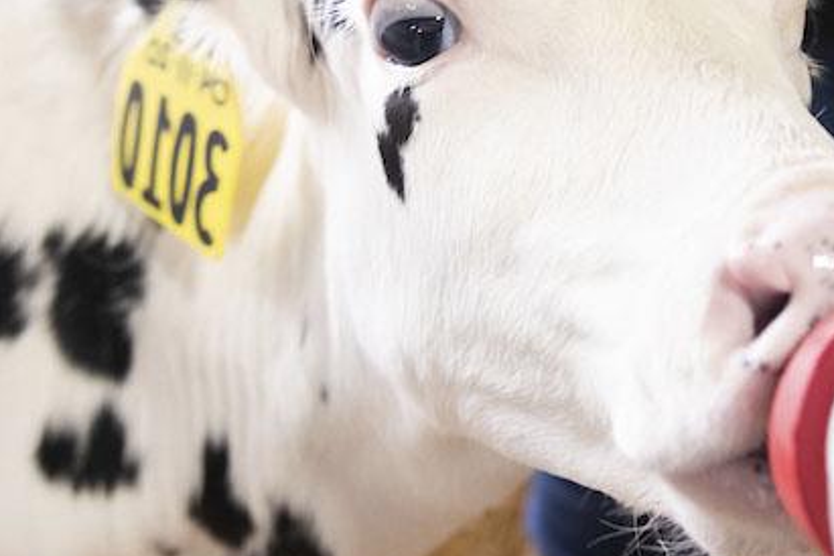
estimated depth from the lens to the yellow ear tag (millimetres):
646
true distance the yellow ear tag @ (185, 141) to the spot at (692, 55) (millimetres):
222
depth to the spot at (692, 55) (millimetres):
513
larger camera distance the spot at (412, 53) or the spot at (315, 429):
spot at (315, 429)
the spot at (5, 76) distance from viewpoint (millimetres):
718
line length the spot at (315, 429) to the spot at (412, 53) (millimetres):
177
